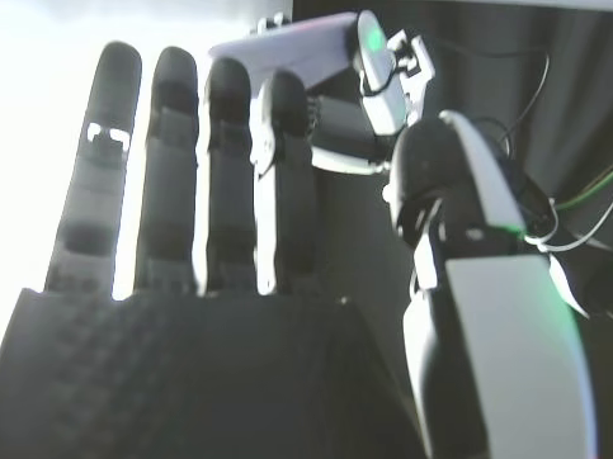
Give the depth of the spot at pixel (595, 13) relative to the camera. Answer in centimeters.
86.2

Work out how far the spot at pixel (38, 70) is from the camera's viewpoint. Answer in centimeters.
50.3

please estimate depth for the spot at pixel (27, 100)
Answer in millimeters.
505

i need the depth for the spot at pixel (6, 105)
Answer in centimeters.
49.4

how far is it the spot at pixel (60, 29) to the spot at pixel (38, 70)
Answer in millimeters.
55

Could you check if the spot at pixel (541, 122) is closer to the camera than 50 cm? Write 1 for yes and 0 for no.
0

